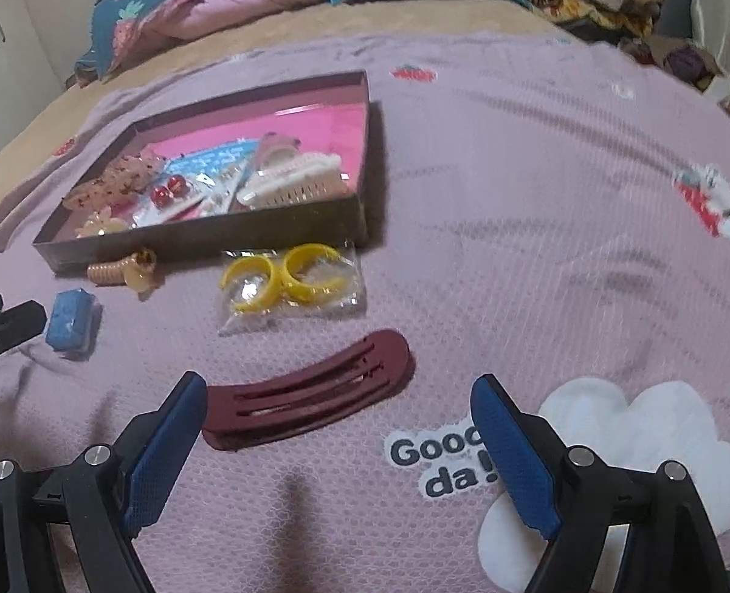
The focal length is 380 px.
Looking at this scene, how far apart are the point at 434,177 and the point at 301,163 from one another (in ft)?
0.313

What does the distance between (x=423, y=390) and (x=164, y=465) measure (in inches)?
4.57

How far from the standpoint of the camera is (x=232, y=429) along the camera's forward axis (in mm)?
155

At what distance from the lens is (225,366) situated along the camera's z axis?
18.6 cm

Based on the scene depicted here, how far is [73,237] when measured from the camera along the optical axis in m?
0.287

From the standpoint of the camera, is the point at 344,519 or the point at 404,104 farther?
the point at 404,104

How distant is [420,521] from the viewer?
0.131m

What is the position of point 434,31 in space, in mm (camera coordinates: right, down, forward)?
(141, -491, 562)

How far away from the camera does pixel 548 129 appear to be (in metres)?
0.284

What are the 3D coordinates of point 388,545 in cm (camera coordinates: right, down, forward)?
(1.1, 10.1, 12.7)

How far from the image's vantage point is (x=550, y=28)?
0.579m

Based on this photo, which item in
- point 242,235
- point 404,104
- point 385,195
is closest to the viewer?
point 242,235

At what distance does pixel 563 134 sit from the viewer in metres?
0.277

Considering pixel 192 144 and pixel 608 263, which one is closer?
pixel 608 263

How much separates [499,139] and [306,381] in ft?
0.808

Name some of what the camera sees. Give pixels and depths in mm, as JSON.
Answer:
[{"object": "maroon clip", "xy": [309, 398], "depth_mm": 168}]

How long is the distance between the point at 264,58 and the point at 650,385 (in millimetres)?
665

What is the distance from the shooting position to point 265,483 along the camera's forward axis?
0.146m
